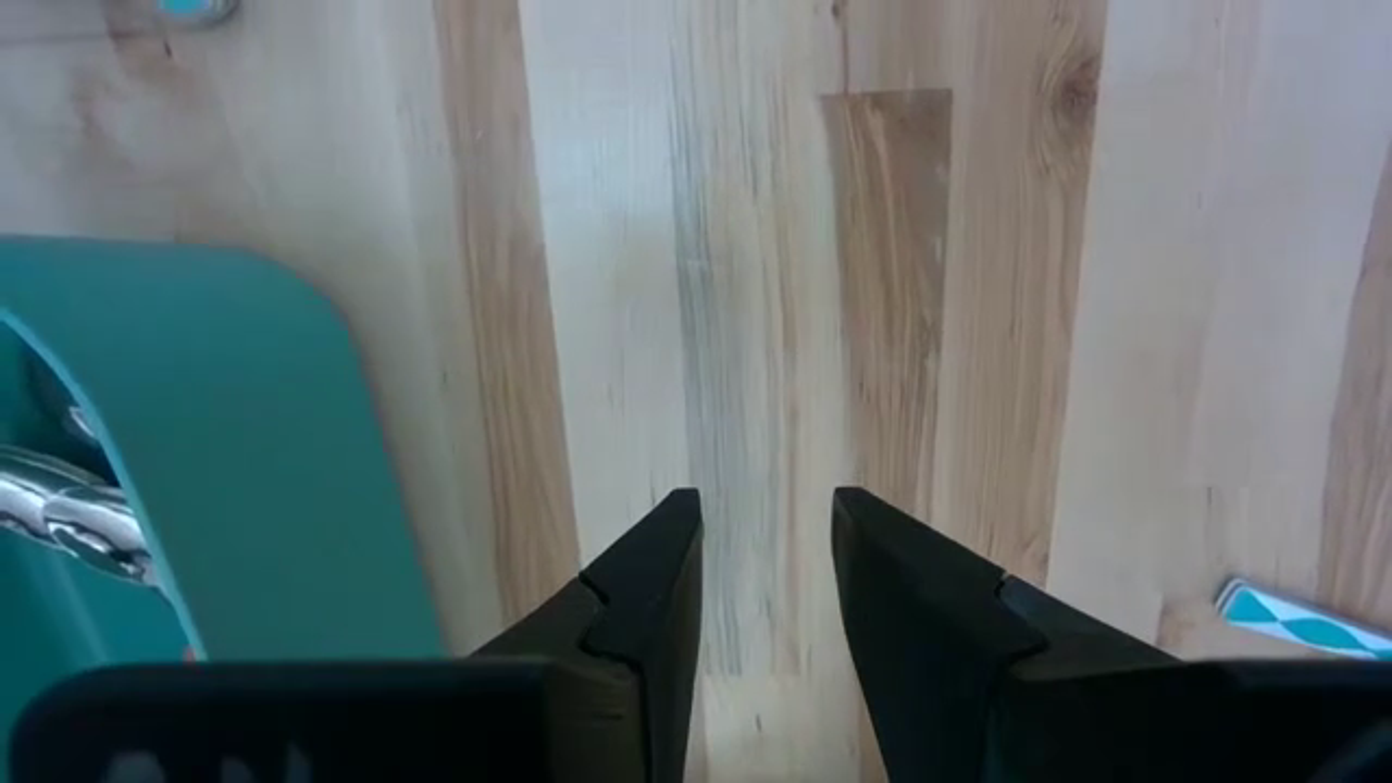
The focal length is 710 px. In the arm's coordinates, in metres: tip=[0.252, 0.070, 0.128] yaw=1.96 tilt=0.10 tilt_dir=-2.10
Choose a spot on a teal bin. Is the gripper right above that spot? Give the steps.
Teal bin: pixel (190, 340)
Spot straight below the gripper: (759, 351)
Offset right in the picture ≈ -0.131 m
Offset up in the picture ≈ 0.019 m
Picture right, in the arm's axes = (cos(yaw), sin(yaw)) = (cos(1.96), sin(1.96)) = (-0.379, 0.925)
Picture up, in the arm's axes = (-sin(yaw), cos(yaw)) = (-0.925, -0.379)
Move = offset right × picture right + offset up × picture up = -0.131 × (-0.379, 0.925) + 0.019 × (-0.925, -0.379) = (0.032, -0.128) m
New position = tip + move = (0.252, 0.070) + (0.032, -0.128) = (0.284, -0.058) m
Distance to move = √(0.032² + (-0.128)²) = 0.132 m
Lined up (within 0.02 m)? 0.132 ≥ 0.02, so no
